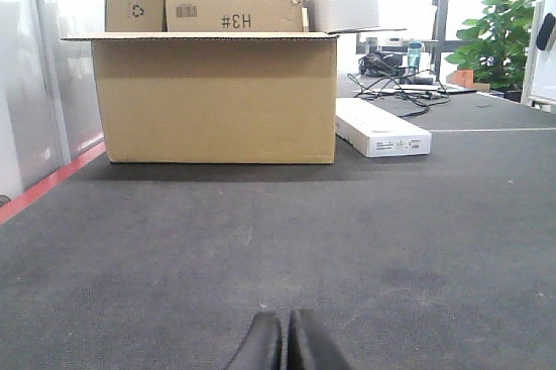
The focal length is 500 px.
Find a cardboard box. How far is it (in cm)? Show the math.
Position in the image: (188, 98)
Endpoints: (98, 97), (334, 97)
Size in the image = 334 - 98 = 236 px
True size ~ 44.5 cm
Depth = focal length * true size / size in the image = 500 * 44.5 / 236 = 94.3 cm
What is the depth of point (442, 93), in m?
2.075
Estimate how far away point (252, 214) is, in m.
0.735
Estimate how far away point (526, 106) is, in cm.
168.4
